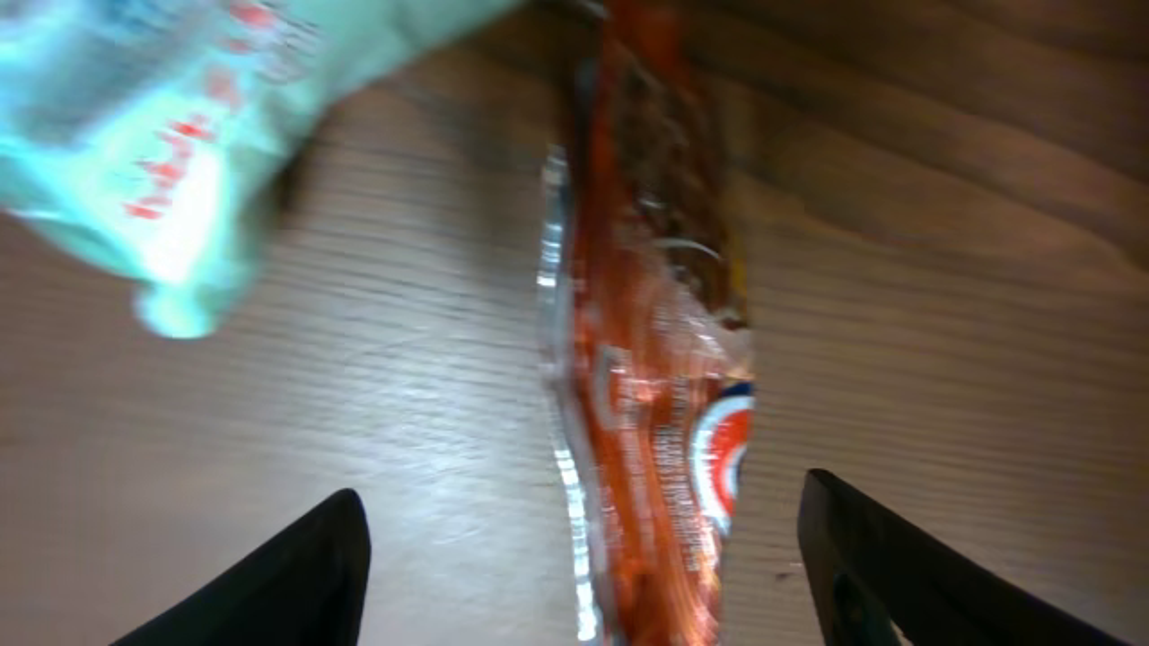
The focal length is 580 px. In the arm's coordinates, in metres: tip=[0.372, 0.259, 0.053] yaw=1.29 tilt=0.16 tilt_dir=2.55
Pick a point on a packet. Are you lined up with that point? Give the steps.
Packet: pixel (649, 366)
Where the gripper would land: (558, 388)
Offset right in the image ≈ 0.016 m
Offset up in the image ≈ 0.019 m
Image right, in the arm's axes = (cos(yaw), sin(yaw)) = (cos(1.29), sin(1.29)) = (0.277, 0.961)
Image up, in the arm's axes = (-sin(yaw), cos(yaw)) = (-0.961, 0.277)
Move = offset right · image right + offset up · image up = 0.016 · (0.277, 0.961) + 0.019 · (-0.961, 0.277) = (-0.014, 0.021) m
New position = tip + move = (0.372, 0.259) + (-0.014, 0.021) = (0.358, 0.280) m
Length of the move = √((-0.014)² + 0.021²) = 0.025 m
Lined up (within 0.02 m)? 0.025 ≥ 0.02, so no
